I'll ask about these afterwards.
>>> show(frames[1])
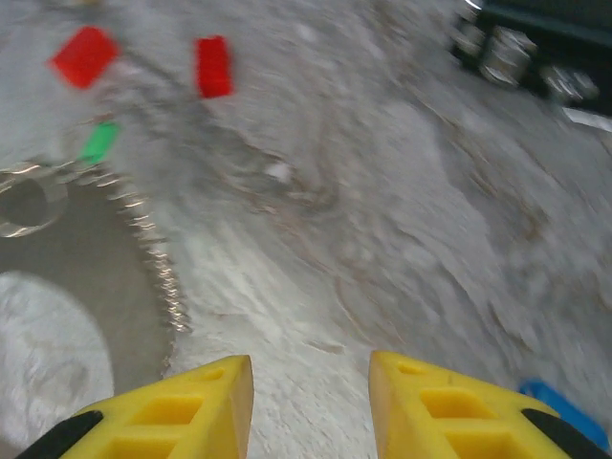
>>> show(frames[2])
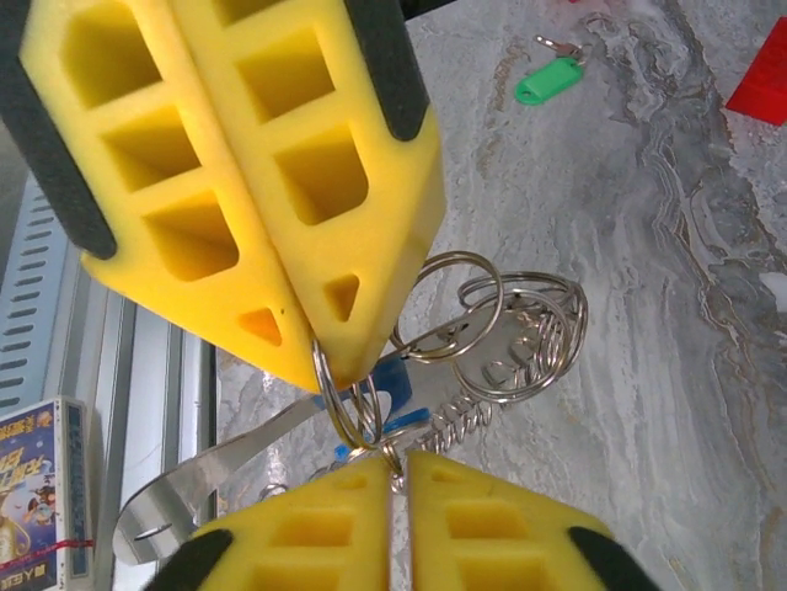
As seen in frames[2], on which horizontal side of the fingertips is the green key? right
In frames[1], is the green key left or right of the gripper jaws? left
